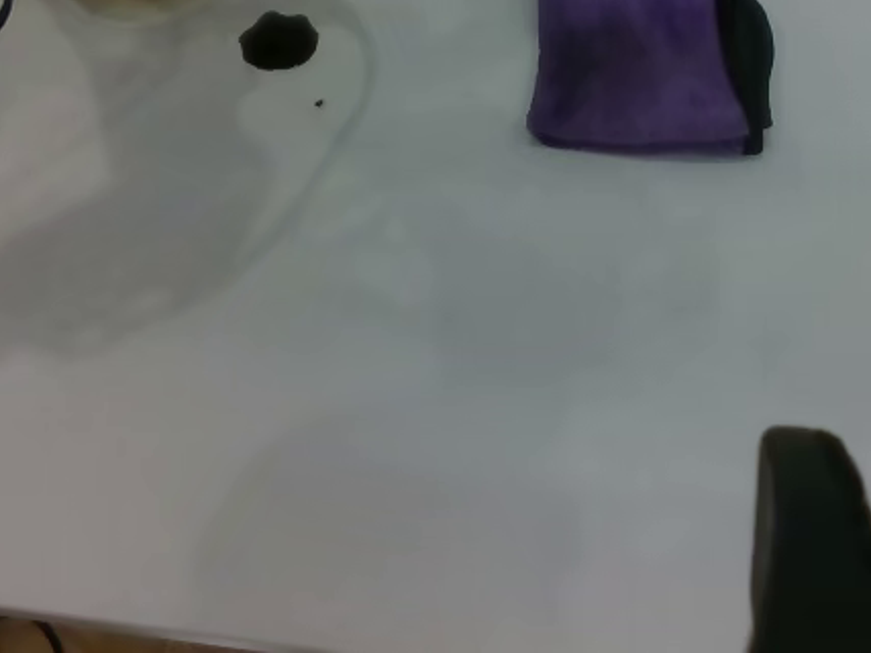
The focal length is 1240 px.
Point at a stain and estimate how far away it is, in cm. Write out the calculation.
Position in the image: (280, 41)
Endpoints: (239, 40), (317, 40)
Size in the image = 317 - 239 = 78 px
Physical size ~ 3.8 cm
Depth = focal length * physical size / size in the image = 1240 * 3.8 / 78 = 60.4 cm
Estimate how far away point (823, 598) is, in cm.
9.2
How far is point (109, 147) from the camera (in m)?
0.586
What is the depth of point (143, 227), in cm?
56.2
